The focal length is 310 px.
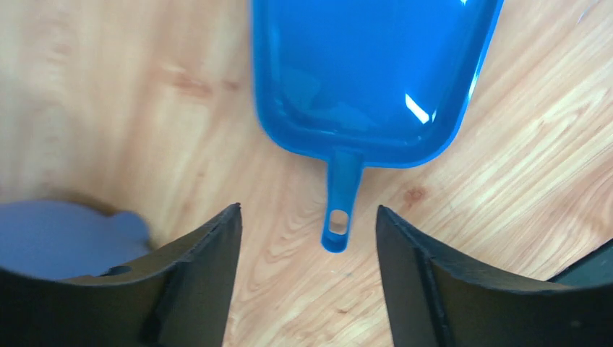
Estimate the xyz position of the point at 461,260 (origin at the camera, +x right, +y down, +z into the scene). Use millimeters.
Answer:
(41, 23, 86)

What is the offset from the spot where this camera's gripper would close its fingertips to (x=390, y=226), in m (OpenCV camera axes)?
(0.031, 0.002, -0.030)

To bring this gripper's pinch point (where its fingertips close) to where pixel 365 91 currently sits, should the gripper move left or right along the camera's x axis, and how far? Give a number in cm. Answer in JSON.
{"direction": "right", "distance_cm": 3.3}

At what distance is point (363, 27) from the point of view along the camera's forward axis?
0.173m

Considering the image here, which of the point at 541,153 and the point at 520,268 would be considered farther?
the point at 520,268

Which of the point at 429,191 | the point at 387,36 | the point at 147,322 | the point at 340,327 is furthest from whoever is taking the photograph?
the point at 340,327

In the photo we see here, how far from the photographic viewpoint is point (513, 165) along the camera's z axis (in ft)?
0.623

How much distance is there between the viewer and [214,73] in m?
0.204

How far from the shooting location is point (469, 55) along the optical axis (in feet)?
0.546

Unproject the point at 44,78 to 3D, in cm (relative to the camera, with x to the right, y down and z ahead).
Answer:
(-20.2, -7.4, 23.2)

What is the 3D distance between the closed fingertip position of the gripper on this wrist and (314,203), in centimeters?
8.3

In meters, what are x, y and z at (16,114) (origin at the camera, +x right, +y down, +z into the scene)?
(-0.243, -0.051, 0.254)

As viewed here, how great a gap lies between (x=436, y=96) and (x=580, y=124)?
8.0 cm

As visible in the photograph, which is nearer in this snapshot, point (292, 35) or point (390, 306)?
point (390, 306)

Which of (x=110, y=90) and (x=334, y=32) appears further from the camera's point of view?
(x=110, y=90)

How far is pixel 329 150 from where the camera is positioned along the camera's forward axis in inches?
7.61

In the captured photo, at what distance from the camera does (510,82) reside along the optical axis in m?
0.171

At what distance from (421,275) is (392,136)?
123mm

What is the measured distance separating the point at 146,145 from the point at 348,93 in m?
0.161

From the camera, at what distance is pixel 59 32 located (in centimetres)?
21.3

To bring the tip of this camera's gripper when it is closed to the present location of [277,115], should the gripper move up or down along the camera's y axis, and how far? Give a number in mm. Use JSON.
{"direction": "up", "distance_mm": 56}

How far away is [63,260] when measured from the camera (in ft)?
0.699

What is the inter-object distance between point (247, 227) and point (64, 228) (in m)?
0.135

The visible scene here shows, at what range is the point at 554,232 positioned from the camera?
8.00 inches

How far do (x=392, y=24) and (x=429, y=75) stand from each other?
35 millimetres

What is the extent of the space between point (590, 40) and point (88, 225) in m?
0.346

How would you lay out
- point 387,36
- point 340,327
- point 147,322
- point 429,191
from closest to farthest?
point 147,322, point 387,36, point 429,191, point 340,327
